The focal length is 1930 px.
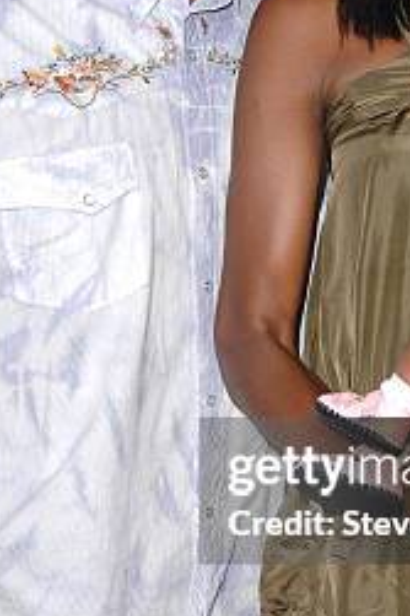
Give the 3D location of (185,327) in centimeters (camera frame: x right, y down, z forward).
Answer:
(-3, 3, 249)

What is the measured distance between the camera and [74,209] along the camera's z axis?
2.45m

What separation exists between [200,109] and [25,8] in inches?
10.4

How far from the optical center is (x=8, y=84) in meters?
2.50

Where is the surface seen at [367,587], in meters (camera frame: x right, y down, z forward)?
(0.19, 0.34, 2.33)

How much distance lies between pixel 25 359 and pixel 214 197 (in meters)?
0.32

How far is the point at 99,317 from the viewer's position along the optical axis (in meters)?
2.44

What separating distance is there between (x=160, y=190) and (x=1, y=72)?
26 centimetres

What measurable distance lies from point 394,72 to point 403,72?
0.01 meters

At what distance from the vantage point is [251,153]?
235 cm

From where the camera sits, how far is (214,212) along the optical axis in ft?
8.24

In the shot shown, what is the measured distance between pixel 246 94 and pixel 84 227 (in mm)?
274

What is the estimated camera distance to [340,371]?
2.39 metres

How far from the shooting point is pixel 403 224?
7.65 ft

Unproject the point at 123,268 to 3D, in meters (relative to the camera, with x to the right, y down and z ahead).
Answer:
(-0.10, -0.05, 2.45)

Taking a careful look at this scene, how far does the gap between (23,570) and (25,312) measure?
1.06 ft

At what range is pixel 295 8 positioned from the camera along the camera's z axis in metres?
2.38

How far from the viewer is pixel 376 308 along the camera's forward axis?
2.36m
